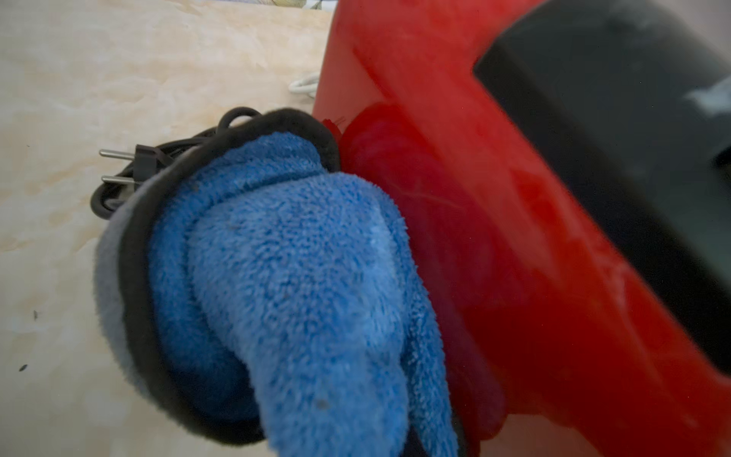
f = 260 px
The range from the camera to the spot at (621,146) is 5 centimeters.
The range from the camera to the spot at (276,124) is 7 centimeters.
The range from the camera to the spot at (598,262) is 5 centimeters.
